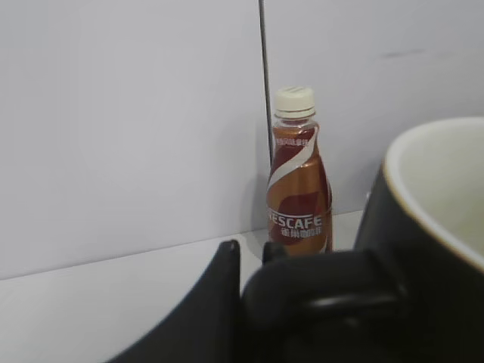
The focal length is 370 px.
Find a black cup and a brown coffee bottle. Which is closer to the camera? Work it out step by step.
Black cup: at (401, 298), depth ≈ 7.4 cm
Brown coffee bottle: at (298, 187), depth ≈ 29.8 cm
Depths: 7.4 < 29.8
Closer: black cup
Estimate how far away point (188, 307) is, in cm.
8.0
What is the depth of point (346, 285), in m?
0.076
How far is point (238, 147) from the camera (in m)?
0.366
